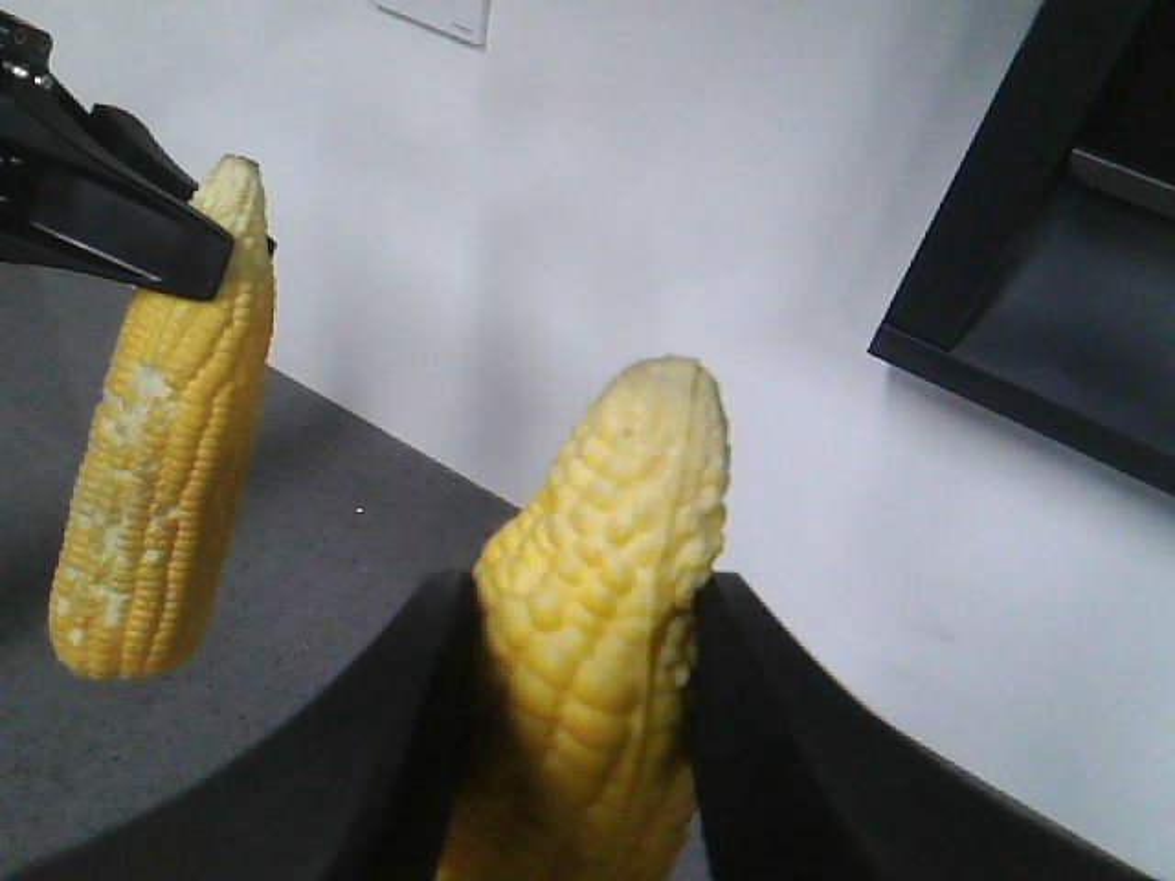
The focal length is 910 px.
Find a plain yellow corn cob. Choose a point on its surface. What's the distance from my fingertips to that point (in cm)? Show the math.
Where the fingertips would meet: at (586, 641), depth ≈ 12.0 cm
Plain yellow corn cob: at (160, 476), depth ≈ 29.3 cm
Ahead = object depth − fingertip depth = 29.3 − 12.0 = 17.3 cm
Right of the fingertips ≈ -13.7 cm
Down from the fingertips ≈ -1.1 cm
Straight-line distance = √(ahead² + right² + down²) = √(17.3² + (-13.7)² + (-1.1)²) = 22.1 cm
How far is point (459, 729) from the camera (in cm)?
7.9
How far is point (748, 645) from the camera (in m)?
0.09
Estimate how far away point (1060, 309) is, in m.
0.42
